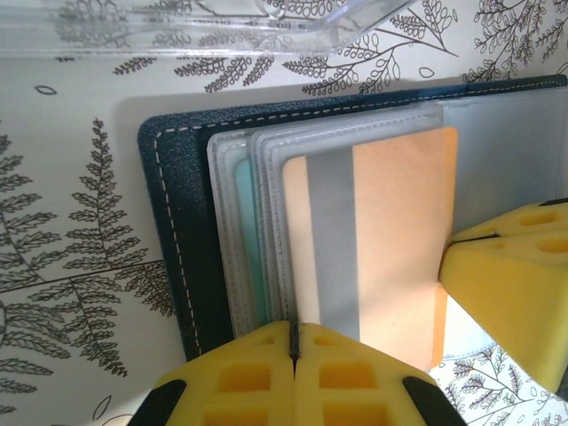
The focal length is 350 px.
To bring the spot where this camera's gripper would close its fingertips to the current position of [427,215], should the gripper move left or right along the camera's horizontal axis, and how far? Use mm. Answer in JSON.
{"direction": "right", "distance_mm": 40}

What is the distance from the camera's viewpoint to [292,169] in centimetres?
8.1

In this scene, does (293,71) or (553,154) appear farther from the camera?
(553,154)

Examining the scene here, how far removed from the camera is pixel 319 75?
9.2 centimetres

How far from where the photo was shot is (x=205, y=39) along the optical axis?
77 millimetres

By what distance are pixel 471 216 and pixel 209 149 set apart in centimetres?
9.3

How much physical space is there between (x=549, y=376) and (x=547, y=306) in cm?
1.8

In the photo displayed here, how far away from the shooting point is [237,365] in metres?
0.071

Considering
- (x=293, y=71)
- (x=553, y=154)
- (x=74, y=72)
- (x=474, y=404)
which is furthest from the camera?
(x=474, y=404)

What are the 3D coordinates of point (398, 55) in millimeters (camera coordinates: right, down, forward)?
(33, -47, 102)

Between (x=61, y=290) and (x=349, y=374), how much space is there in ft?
0.213

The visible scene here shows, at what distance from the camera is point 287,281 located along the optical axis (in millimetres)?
89

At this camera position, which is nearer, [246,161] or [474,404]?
[246,161]

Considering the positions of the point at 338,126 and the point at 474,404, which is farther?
the point at 474,404

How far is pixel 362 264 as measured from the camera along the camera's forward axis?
0.097 metres

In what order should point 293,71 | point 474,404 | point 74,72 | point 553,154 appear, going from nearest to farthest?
point 74,72, point 293,71, point 553,154, point 474,404

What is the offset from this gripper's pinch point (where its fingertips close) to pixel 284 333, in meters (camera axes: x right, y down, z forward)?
(-0.002, -0.006, -0.011)

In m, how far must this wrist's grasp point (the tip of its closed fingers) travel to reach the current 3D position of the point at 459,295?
0.053

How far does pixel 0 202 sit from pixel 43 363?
37 mm

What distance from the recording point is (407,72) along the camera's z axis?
0.105 meters

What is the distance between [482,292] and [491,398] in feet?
0.385

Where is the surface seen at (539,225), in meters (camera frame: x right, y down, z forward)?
(0.076, 0.004, 0.103)

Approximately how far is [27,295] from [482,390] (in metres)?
0.193

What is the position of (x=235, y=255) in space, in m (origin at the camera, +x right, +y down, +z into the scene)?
(-0.013, 0.010, 0.086)

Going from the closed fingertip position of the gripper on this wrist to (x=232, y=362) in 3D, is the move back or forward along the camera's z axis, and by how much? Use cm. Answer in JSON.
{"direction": "back", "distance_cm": 2.3}

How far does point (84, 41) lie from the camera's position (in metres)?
0.067

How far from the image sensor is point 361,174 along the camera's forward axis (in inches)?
3.53
